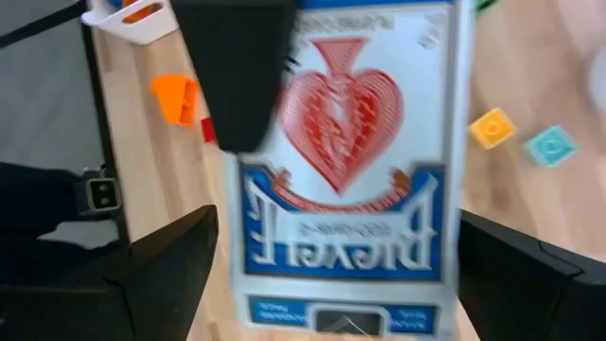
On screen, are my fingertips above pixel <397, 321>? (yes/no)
Yes.
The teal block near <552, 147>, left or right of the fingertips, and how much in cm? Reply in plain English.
24.7 centimetres right, more or less.
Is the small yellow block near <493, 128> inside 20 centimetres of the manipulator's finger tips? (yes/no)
no
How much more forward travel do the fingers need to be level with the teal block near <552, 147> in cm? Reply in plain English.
About 20.6 centimetres along the axis.
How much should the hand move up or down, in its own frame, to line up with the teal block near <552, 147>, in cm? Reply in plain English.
The gripper should go 3.3 centimetres down.
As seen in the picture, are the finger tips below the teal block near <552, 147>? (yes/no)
Yes.
